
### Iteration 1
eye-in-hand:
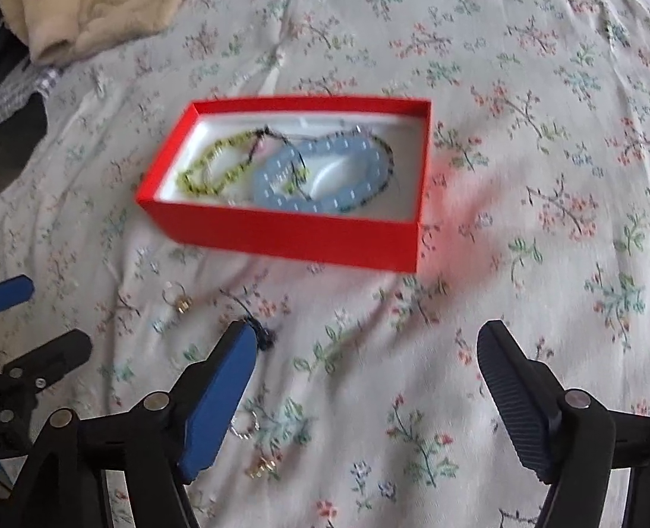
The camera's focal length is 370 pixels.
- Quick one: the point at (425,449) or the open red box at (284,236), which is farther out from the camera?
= open red box at (284,236)
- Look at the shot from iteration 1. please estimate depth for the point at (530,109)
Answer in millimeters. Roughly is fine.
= 236

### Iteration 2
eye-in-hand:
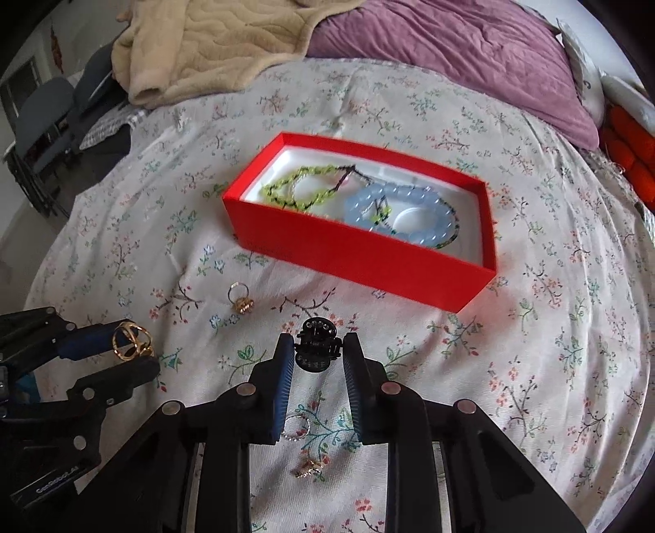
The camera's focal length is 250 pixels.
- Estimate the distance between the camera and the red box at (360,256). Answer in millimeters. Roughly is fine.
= 154
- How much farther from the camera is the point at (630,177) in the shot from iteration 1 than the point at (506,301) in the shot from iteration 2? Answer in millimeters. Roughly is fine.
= 34
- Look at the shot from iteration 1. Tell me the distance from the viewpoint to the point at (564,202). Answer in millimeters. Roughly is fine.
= 203
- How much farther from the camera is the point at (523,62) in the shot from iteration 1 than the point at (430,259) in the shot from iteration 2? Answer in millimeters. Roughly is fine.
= 125
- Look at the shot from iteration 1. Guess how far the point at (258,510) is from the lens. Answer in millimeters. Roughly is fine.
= 170
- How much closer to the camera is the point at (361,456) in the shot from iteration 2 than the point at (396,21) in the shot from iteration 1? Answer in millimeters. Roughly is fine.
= 182
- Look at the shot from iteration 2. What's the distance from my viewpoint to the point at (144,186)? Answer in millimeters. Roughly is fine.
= 278
